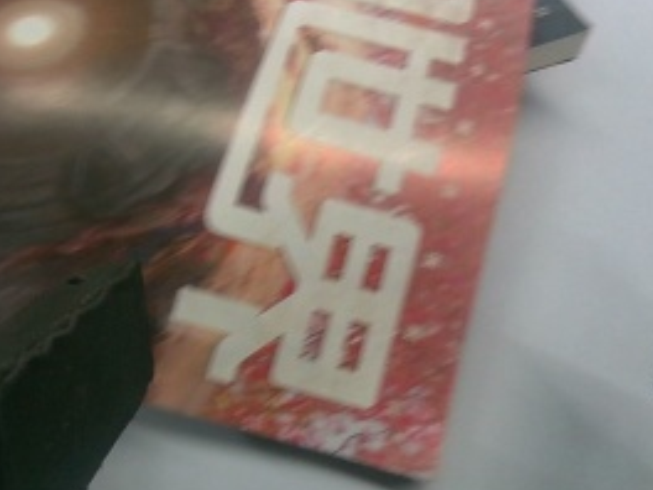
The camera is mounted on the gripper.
Query: What's the depth of point column 6, row 350 in this frame in cm? No need to be exact.
Result: The camera is 6 cm from point column 6, row 350.
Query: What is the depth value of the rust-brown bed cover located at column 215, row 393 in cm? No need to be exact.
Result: This photo doesn't show any rust-brown bed cover.
Query: Need depth of point column 127, row 360 from the camera. Answer in cm. No need to be exact.
Result: I'd say 8 cm.
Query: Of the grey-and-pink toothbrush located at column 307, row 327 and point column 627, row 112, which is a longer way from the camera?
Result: I can't tell, because I don't see any grey-and-pink toothbrush.
